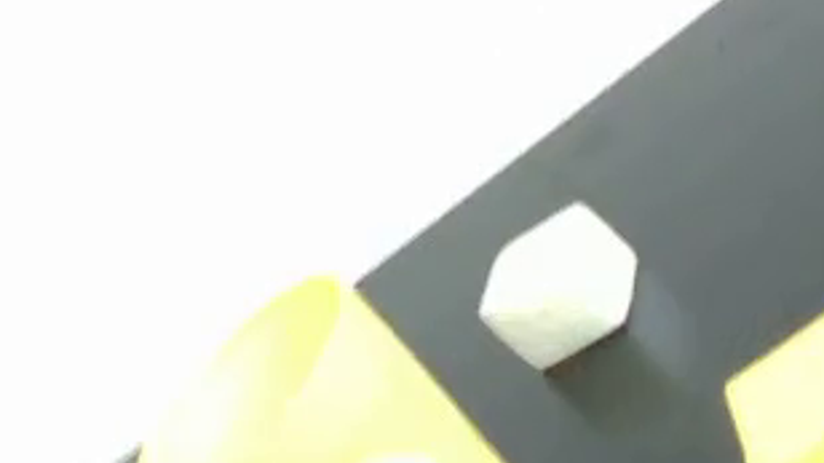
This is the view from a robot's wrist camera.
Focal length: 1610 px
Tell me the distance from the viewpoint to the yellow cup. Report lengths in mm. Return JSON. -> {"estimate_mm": 343}
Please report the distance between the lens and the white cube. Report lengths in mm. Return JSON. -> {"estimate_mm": 416}
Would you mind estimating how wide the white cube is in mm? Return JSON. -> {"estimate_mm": 41}
